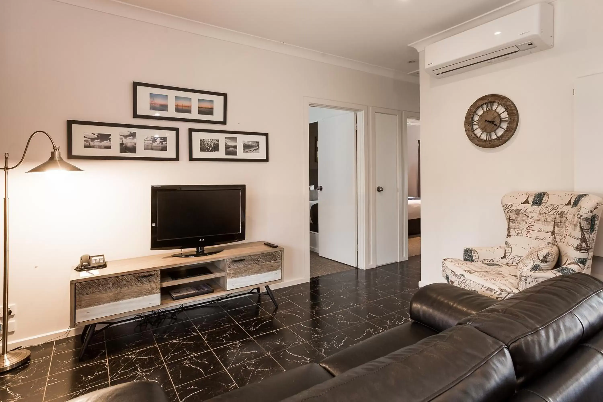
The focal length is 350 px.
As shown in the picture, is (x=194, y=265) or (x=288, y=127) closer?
(x=194, y=265)

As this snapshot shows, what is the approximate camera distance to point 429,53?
3447 millimetres

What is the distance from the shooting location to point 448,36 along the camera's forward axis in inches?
137

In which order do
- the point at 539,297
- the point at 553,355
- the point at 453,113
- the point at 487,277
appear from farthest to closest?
the point at 453,113 → the point at 487,277 → the point at 539,297 → the point at 553,355

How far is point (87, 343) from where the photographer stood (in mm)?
2418

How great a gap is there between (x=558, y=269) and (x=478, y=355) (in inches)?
83.3

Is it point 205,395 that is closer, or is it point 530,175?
point 205,395

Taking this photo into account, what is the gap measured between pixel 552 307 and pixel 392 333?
2.79ft

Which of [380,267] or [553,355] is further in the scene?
[380,267]

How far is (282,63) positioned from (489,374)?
146 inches

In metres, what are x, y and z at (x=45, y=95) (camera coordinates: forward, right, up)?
(2.64, -1.94, 0.80)

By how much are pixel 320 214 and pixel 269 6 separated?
9.90 ft

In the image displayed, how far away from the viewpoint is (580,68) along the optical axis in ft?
8.77

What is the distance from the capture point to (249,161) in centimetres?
363

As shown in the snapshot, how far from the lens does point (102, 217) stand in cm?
289

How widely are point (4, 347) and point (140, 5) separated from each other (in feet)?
9.01

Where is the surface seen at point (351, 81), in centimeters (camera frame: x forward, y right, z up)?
(438, 63, 150)

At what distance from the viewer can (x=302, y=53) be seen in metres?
3.95

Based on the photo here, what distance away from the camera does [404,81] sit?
4910 millimetres

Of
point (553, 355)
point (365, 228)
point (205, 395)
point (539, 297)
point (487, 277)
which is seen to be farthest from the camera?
point (365, 228)

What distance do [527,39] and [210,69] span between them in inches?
107

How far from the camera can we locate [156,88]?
3.08 metres

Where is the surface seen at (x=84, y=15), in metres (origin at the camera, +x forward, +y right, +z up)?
(2.78, -1.73, 1.48)
